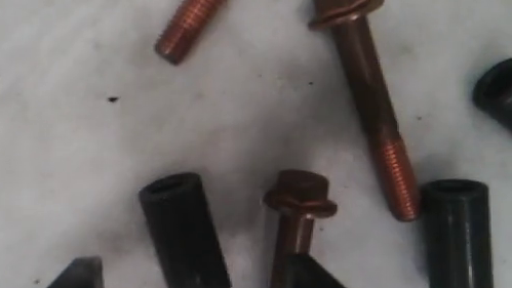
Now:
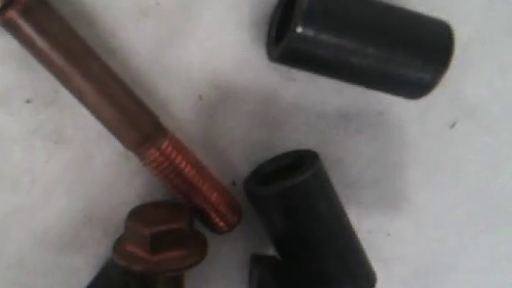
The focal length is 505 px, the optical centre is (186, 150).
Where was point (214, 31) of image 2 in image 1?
[442, 77]
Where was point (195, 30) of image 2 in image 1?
[430, 72]
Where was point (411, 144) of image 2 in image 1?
out of view
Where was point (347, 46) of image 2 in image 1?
out of view
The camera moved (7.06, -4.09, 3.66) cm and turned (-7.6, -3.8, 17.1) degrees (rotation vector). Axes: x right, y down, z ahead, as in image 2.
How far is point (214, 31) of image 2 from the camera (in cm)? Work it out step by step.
In image 1: (442, 77)
Lens distortion: small
Corrected for the turn = (442, 77) rotated by (7.6, 3.8, -17.1) degrees = (450, -80)
Shift in x = 450 - 214 = 236 px
Pixels from centre = 450 - 186 = 264 px
Depth = (focal length × move right - pixels from centre × move ahead) / shift = (505 × 7.06 - 264 × 3.66) / 236 = (3565.3 - 966.24) / 236 = 2599.06 / 236 = 11.0 cm
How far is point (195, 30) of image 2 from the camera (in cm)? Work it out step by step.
In image 1: (430, 72)
Lens distortion: small
Corrected for the turn = (430, 72) rotated by (7.6, 3.8, -17.1) degrees = (436, -81)
Shift in x = 436 - 195 = 241 px
Pixels from centre = 436 - 186 = 250 px
Depth = (focal length × move right - pixels from centre × move ahead) / shift = (505 × 7.06 - 250 × 3.66) / 241 = (3565.3 - 915) / 241 = 2650.3 / 241 = 11.0 cm
